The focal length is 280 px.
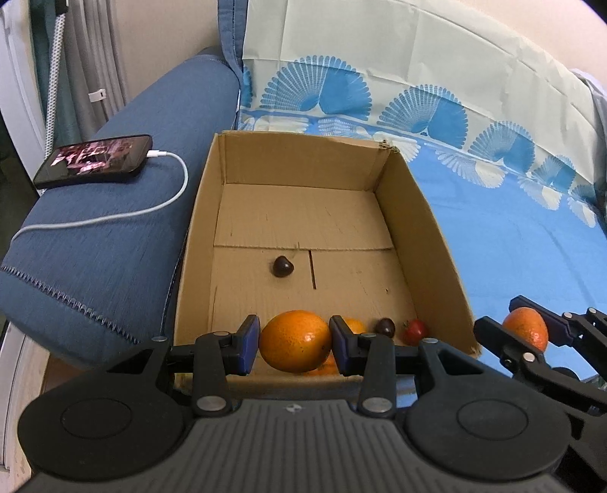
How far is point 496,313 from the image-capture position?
38.2 centimetres

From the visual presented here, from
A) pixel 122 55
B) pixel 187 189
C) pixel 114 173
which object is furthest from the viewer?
pixel 122 55

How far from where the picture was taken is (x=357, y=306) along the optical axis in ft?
1.140

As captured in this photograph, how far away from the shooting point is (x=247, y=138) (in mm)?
381

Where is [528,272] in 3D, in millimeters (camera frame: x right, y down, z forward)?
(485, 39, 441)

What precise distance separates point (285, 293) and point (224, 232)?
0.123 metres

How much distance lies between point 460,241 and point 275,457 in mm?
533

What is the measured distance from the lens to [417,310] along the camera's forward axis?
0.341m

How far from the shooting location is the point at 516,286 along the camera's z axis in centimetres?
41.8

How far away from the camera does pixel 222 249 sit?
371 millimetres

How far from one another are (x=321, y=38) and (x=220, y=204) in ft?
1.488

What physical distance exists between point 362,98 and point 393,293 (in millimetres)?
487

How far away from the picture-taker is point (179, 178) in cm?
29.5

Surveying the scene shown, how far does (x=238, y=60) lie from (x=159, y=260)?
20.50 inches

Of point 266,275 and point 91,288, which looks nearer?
point 91,288

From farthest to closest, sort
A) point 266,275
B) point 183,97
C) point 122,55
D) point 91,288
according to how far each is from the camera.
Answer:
1. point 122,55
2. point 183,97
3. point 266,275
4. point 91,288

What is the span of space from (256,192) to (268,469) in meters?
0.426

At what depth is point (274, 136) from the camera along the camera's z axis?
383 millimetres

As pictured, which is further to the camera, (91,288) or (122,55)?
(122,55)

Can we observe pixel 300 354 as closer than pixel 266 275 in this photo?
Yes

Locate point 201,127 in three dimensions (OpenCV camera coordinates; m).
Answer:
(-0.147, -0.194, 0.387)

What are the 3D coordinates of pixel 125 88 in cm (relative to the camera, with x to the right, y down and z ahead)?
(-59.4, -57.4, 72.4)

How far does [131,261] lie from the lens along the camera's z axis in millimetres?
238
